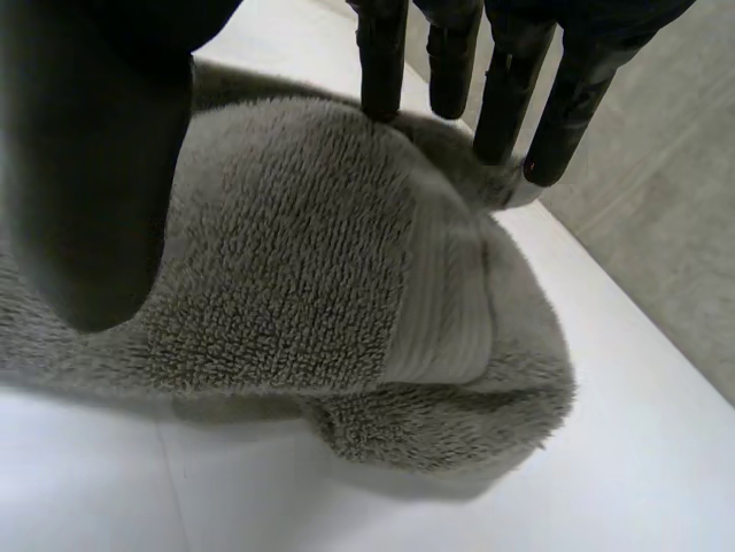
Pixel [178, 472] lies at roughly 0.237 metres from the camera.
From the look of it, pixel [53, 504] is 0.211 metres from the camera.
Seen from the camera, pixel [155, 523] lies at a depth of 0.220 metres.
Pixel [156, 475] lies at roughly 0.232 metres from the camera.
Along the camera's viewing axis, pixel [128, 478] is 0.227 metres out.
Pixel [670, 418] lies at roughly 0.416 metres from the camera.
